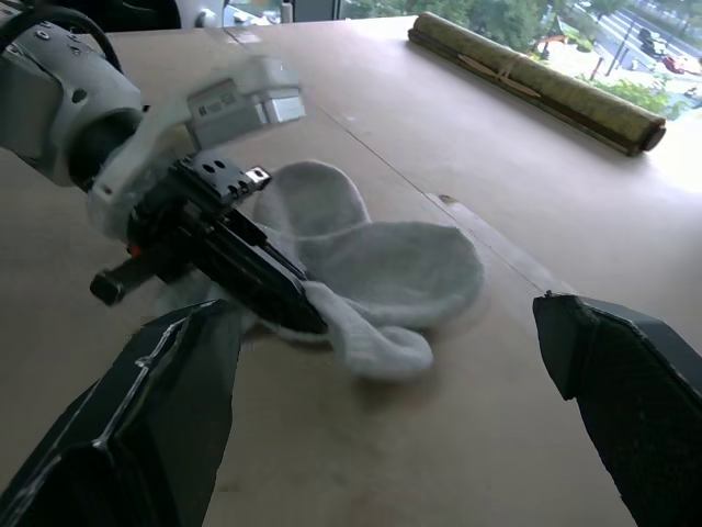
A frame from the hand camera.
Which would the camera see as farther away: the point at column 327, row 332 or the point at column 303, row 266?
point at column 303, row 266
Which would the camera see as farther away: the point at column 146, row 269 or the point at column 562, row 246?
point at column 562, row 246
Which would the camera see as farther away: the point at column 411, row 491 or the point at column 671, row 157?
point at column 671, row 157
